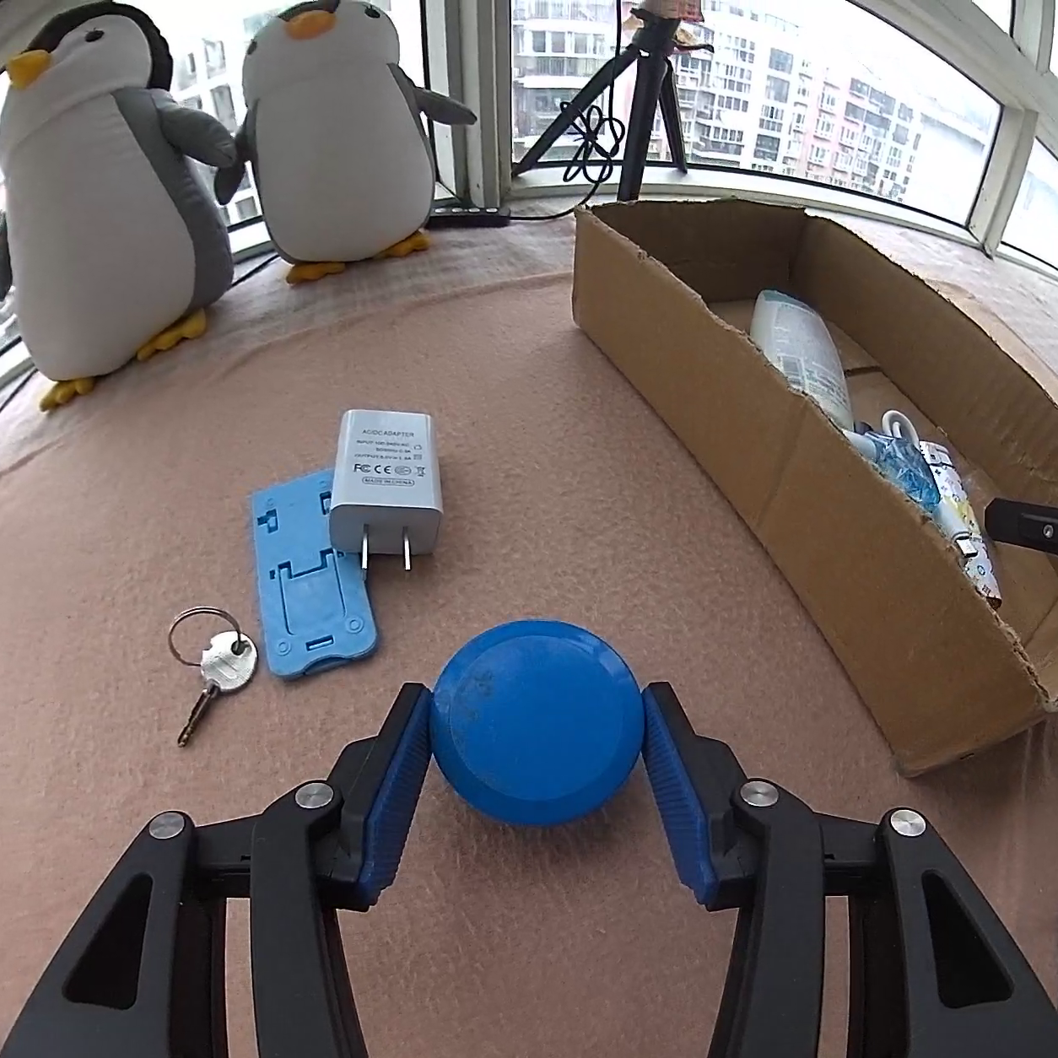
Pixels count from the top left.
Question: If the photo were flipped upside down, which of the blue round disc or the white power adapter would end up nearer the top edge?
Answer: The blue round disc.

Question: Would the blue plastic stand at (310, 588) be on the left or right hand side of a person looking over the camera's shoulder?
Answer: Left.

